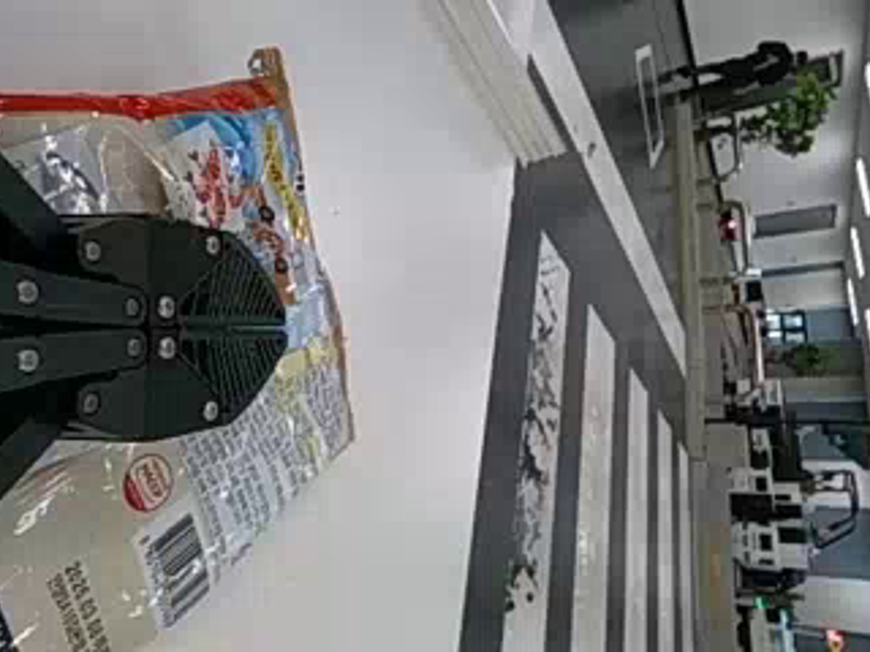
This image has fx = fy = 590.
1. will need to grip the barcode, how wide is it
Use m.
Measured across, the barcode comes to 0.018 m.
2. Longest side of the barcode — how long, in m?
From one end to the other, the barcode is roughly 0.033 m.
3. The barcode is how far from the camera, in m?
Looking through the camera, the barcode is about 0.222 m away.
